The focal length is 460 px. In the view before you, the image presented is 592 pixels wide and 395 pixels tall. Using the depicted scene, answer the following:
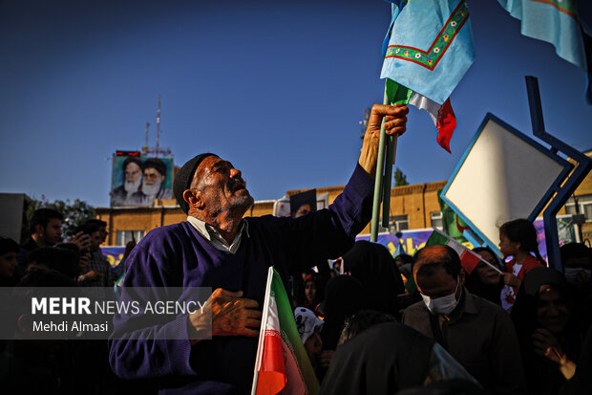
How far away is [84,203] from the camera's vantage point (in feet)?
143

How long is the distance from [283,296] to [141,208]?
48.0m

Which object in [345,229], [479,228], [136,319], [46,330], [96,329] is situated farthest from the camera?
[479,228]

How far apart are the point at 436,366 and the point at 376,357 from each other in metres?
0.17

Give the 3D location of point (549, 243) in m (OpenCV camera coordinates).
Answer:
(2.40, 0.43, 4.32)

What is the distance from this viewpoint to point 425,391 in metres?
1.03

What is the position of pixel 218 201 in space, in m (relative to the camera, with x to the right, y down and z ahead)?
(-0.41, 0.02, 2.38)

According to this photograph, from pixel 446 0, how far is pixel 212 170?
1588mm

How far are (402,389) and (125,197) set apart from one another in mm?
54720

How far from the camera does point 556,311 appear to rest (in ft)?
10.9

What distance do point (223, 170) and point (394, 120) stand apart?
95 cm

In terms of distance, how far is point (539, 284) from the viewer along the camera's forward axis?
11.3ft

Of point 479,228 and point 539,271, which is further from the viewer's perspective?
point 479,228

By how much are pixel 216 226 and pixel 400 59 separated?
135 cm

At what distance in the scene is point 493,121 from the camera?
554cm

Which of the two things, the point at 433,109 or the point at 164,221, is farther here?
the point at 164,221

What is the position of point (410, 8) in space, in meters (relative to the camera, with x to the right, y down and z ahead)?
(0.63, -1.05, 2.53)

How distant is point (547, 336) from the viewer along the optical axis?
10.5ft

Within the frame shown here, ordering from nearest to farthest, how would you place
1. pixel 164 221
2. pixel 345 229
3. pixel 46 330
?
pixel 345 229 < pixel 46 330 < pixel 164 221

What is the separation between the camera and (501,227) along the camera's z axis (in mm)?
4703

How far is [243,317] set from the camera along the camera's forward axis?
204 centimetres

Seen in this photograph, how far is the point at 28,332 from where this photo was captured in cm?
303

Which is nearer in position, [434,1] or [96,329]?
[434,1]
